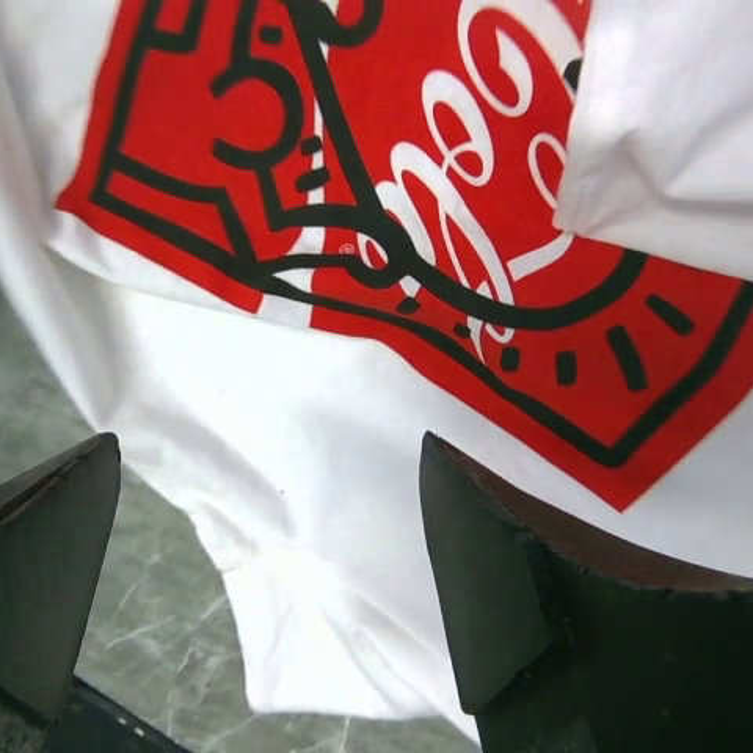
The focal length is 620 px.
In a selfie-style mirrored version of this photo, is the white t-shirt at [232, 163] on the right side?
yes

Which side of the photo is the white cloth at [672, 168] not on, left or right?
left

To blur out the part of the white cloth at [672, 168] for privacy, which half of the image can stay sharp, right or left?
left

